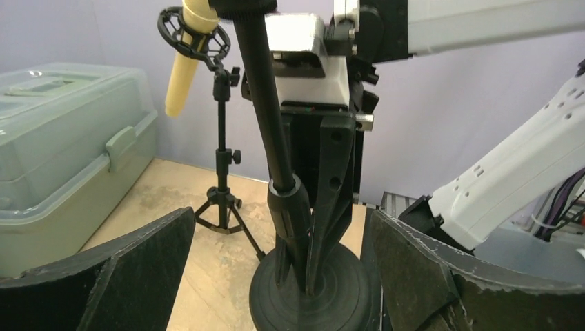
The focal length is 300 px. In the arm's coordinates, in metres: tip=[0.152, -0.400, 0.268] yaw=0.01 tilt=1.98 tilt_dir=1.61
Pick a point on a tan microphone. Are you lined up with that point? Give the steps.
Tan microphone: at (200, 16)
Going straight down, the gripper lands: below the image
Offset right in the image ~ -0.118 m
Offset up in the image ~ 0.288 m
Image right, in the arm's axes = (cos(yaw), sin(yaw)) = (cos(0.01), sin(0.01)) = (1.000, 0.010)
Image up, in the arm's axes = (-sin(yaw), cos(yaw)) = (-0.010, 1.000)
Move = offset right * image right + offset up * image up = -0.118 * (1.000, 0.010) + 0.288 * (-0.010, 1.000) = (-0.121, 0.287) m
Goal = tip + move = (0.152, -0.400) + (-0.121, 0.287) = (0.031, -0.113) m
Distance to move = sqrt((-0.121)**2 + 0.287**2) = 0.311 m
Lined up (within 0.02 m)? 0.311 >= 0.02, so no
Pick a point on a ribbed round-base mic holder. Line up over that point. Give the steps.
Ribbed round-base mic holder: at (210, 55)
Going straight down, the gripper lands: below the image
Offset right in the image ~ -0.117 m
Offset up in the image ~ 0.318 m
Image right, in the arm's axes = (cos(yaw), sin(yaw)) = (cos(0.01), sin(0.01)) = (1.000, 0.010)
Image up, in the arm's axes = (-sin(yaw), cos(yaw)) = (-0.010, 1.000)
Move = offset right * image right + offset up * image up = -0.117 * (1.000, 0.010) + 0.318 * (-0.010, 1.000) = (-0.120, 0.317) m
Goal = tip + move = (0.152, -0.400) + (-0.120, 0.317) = (0.032, -0.083) m
Distance to move = sqrt((-0.120)**2 + 0.317**2) = 0.339 m
Lined up before the move (within 0.02 m)? 0.339 >= 0.02, so no
